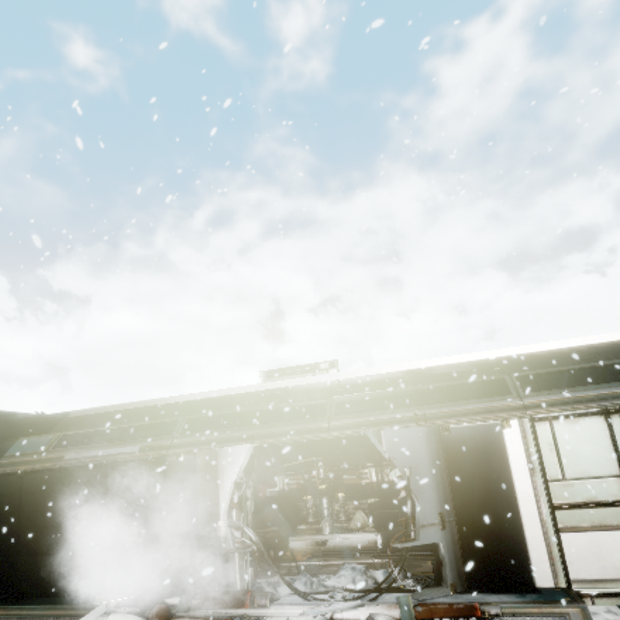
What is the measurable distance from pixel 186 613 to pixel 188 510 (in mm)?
2052

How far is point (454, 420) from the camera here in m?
8.36

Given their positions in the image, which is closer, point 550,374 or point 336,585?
point 336,585

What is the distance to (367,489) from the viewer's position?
52.0ft

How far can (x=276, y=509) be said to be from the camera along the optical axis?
17.4 meters

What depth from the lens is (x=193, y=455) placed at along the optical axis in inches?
359

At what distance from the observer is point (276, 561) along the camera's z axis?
482 inches

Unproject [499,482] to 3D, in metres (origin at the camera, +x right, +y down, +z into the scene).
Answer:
(3.23, 3.03, 7.71)

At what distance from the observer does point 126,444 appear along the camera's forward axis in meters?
10.0

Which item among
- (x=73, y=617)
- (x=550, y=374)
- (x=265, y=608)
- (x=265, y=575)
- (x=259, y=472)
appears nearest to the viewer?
(x=265, y=608)

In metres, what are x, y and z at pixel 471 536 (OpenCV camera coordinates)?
(2.73, 3.92, 7.55)

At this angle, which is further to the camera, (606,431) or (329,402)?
(329,402)

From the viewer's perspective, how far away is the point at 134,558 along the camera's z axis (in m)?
8.54

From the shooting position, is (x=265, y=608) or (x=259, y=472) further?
(x=259, y=472)

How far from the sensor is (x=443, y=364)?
11429 millimetres

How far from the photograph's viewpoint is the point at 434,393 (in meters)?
13.3

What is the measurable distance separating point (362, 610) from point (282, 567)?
6.00 metres

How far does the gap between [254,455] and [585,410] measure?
598 cm

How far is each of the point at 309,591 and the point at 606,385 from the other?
6.49 metres

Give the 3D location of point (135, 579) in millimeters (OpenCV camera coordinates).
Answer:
(-3510, 5495, 8398)

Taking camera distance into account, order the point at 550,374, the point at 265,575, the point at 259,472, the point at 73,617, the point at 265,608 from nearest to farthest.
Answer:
the point at 265,608 → the point at 73,617 → the point at 550,374 → the point at 265,575 → the point at 259,472

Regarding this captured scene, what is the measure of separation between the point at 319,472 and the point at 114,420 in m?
6.83

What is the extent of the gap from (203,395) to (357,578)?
658cm
